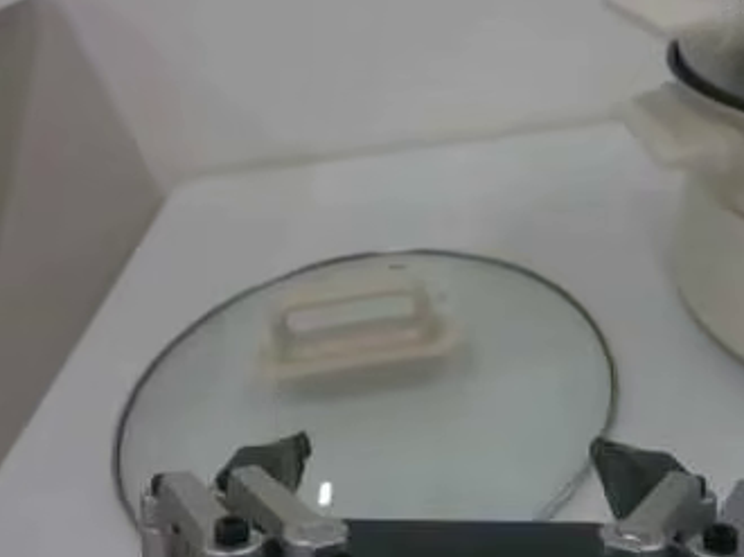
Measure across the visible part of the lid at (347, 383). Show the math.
Real size: about 28.2 cm
Endpoints: (141, 380), (617, 387)
Size in pixels = sqrt((617 - 141)^2 + (387 - 380)^2) = 476 px
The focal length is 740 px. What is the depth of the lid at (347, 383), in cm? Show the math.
Depth = focal length * real size / size in pixels = 740 * 28.2 / 476 = 43.8 cm
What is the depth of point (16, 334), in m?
0.835
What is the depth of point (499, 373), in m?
0.422
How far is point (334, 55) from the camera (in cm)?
68.2
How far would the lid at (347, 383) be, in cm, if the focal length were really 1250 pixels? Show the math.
Depth = focal length * real size / size in pixels = 1250 * 28.2 / 476 = 74.1 cm
